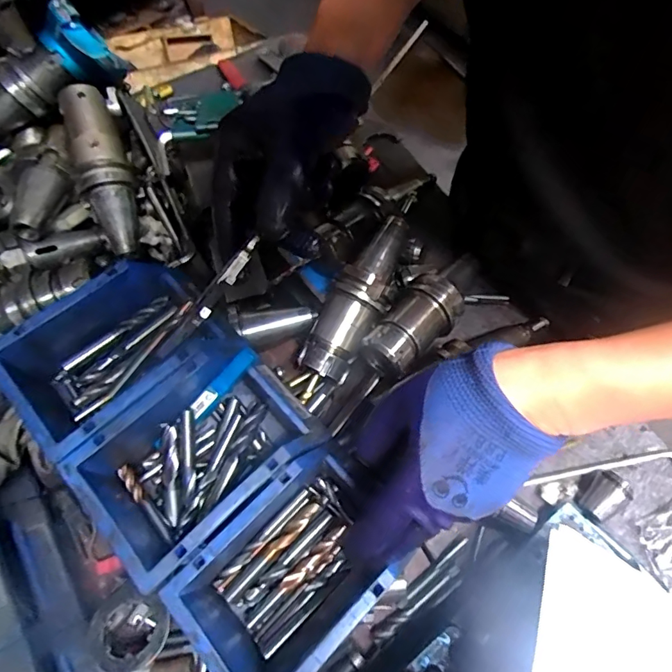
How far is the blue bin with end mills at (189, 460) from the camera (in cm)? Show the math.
Edge pixels: (98, 530), (273, 376)
Real size ≈ 17.6 cm
Apparent size = sqrt((273 - 98)^2 + (530 - 376)^2) = 233 px
Focal length ≈ 470 px
Distance from the camera = focal length * real size / apparent size = 470 * 17.6 / 233 = 35.5 cm
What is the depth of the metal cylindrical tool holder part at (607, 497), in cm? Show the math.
Edge pixels: (582, 513), (621, 477)
Real size ≈ 4.7 cm
Apparent size = sqrt((621 - 582)^2 + (513 - 477)^2) = 53 px
Distance from the camera = focal length * real size / apparent size = 470 * 4.7 / 53 = 41.7 cm
